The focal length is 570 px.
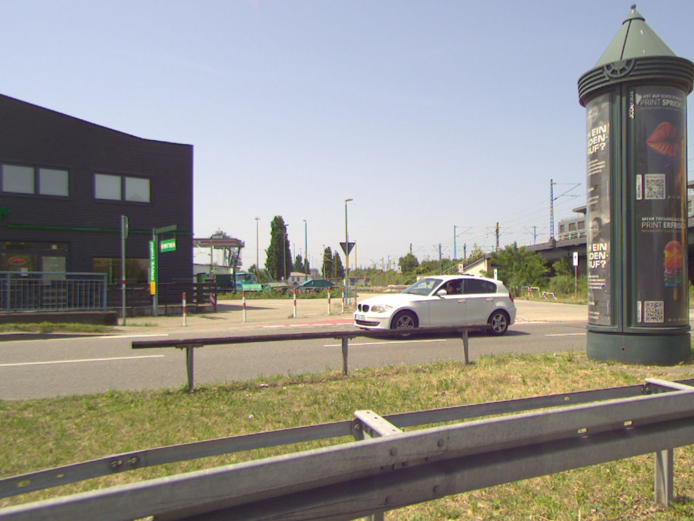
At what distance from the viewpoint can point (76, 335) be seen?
12252 mm

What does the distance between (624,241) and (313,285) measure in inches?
1906

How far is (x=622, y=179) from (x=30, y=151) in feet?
75.2

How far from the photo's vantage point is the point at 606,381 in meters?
6.56

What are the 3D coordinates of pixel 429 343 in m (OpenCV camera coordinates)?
(1.64, 1.59, 11.11)

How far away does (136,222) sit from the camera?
85.0 feet

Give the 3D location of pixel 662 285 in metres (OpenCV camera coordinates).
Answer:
(4.69, 0.35, 8.06)

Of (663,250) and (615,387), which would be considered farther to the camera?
(663,250)

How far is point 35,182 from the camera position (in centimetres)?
2403

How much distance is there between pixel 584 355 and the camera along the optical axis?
28.4 ft

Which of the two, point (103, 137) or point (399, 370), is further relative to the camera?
point (103, 137)

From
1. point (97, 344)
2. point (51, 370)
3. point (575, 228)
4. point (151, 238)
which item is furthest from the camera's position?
point (575, 228)

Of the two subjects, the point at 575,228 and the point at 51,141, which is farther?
the point at 575,228

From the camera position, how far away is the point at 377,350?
10177 millimetres

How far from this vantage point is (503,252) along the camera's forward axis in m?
62.2

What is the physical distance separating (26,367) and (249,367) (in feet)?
10.1

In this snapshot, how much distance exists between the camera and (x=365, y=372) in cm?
747

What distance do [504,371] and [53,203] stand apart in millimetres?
22070

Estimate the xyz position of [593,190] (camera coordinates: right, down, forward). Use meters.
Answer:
(3.84, -1.05, 8.56)

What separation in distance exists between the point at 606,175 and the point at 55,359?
8885 millimetres

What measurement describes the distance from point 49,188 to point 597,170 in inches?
878

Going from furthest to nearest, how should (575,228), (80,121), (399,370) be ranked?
(575,228) → (80,121) → (399,370)

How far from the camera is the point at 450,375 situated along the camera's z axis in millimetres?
7206
